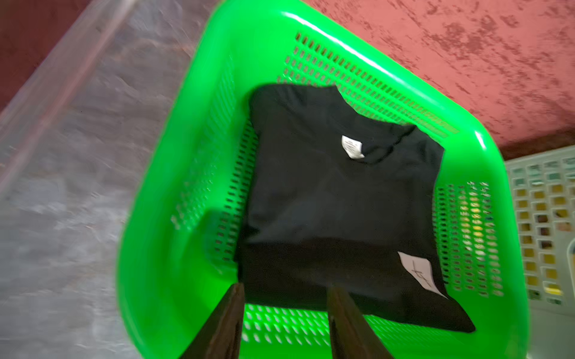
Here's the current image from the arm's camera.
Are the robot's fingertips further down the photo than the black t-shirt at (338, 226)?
Yes.
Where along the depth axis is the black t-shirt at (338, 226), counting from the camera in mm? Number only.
239
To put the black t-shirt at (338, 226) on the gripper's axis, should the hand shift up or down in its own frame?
down
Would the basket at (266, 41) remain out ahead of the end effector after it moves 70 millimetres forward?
Yes.
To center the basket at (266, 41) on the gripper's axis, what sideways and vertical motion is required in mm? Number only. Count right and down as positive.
-18, -110
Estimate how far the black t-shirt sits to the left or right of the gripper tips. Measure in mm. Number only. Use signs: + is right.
63
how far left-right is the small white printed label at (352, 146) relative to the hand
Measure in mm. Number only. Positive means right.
88
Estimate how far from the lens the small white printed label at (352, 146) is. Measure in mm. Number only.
267
